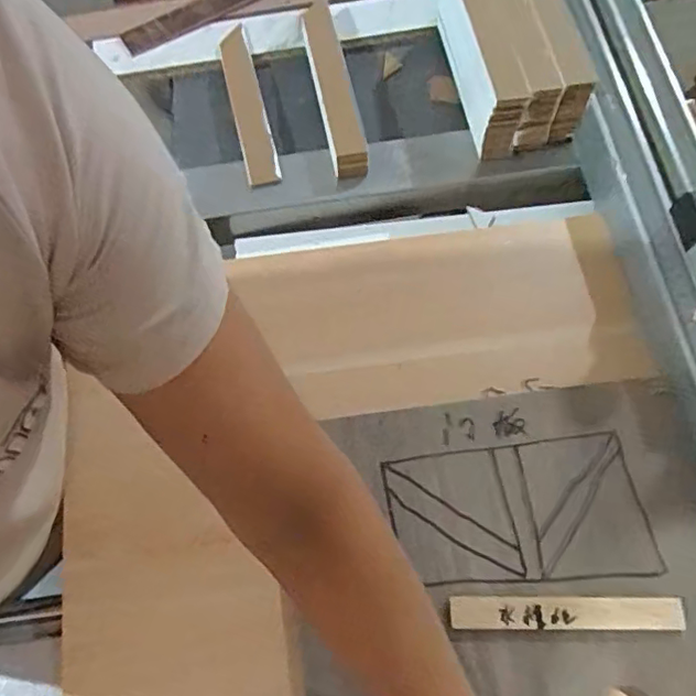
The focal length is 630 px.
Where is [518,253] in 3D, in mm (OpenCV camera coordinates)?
(167, -92, 629)

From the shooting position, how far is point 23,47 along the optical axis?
0.197m

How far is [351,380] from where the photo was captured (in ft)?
1.907

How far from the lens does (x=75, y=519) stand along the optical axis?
0.527m

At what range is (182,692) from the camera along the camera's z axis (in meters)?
0.484

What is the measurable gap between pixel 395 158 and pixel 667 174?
0.870 ft

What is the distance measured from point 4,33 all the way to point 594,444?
52.6 centimetres

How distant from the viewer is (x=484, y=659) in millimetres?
496

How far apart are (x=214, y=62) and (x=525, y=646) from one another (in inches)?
27.79

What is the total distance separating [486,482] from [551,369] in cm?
13.0

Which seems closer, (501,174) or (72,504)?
(72,504)

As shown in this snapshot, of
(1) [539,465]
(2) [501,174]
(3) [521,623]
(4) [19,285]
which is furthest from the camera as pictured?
(2) [501,174]

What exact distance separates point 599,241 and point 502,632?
0.397m

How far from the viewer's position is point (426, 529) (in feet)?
1.736

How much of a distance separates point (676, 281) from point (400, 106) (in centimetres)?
36.9

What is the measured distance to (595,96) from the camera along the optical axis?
25.65 inches

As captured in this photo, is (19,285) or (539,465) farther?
(539,465)

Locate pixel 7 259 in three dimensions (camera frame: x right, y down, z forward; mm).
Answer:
(-111, -29, 199)

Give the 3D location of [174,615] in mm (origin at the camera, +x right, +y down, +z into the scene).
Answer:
(-144, 222, 511)

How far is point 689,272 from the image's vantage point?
57.7cm

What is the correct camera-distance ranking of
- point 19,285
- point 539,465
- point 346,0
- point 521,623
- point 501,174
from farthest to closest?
point 346,0 → point 501,174 → point 539,465 → point 521,623 → point 19,285

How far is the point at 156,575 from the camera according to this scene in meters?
0.521

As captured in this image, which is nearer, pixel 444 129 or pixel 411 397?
pixel 411 397
